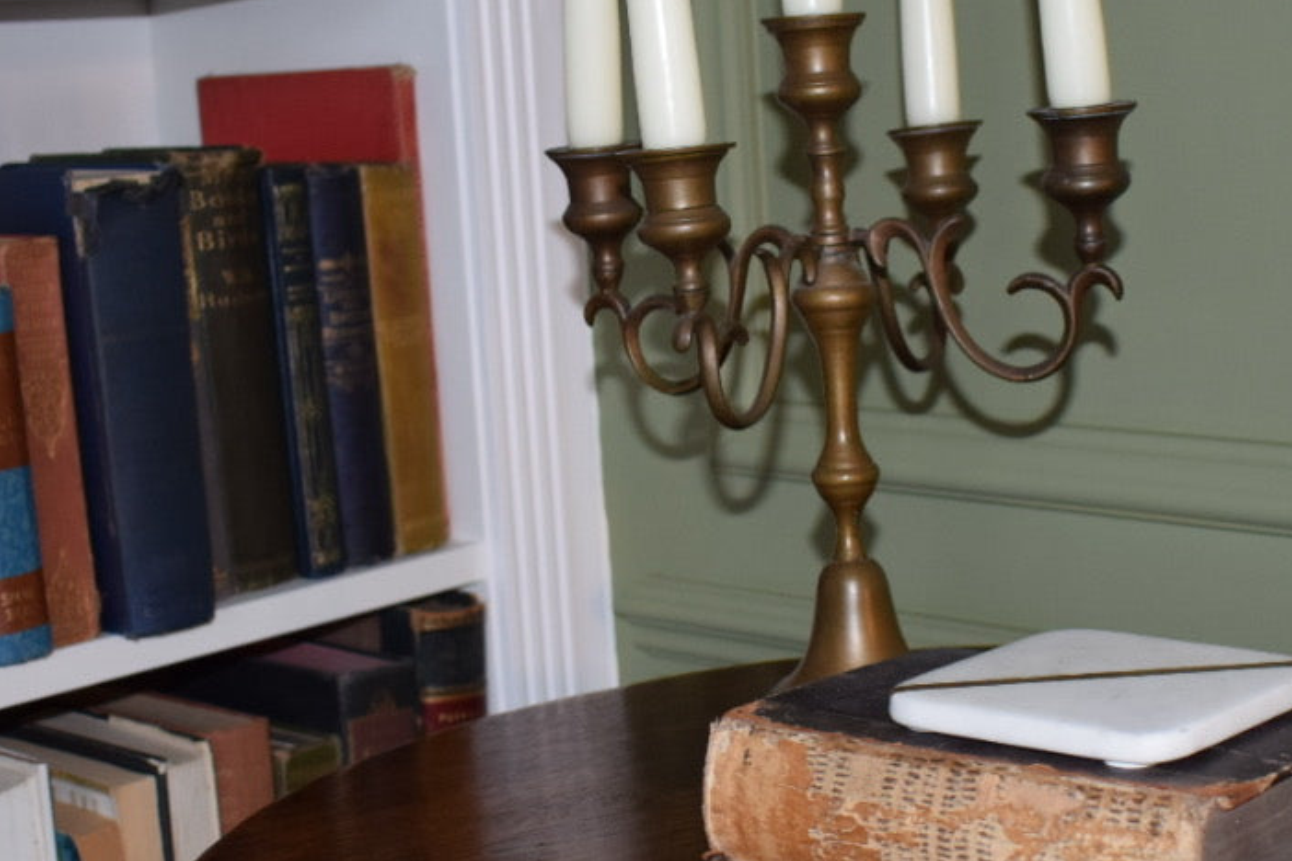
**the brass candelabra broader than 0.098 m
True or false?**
true

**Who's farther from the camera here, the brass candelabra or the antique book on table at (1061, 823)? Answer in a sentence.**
Of the brass candelabra and the antique book on table at (1061, 823), the camera is farther from the brass candelabra.

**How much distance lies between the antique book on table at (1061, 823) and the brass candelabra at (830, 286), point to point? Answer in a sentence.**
The 3D distance between the antique book on table at (1061, 823) and the brass candelabra at (830, 286) comes to 0.298 m.

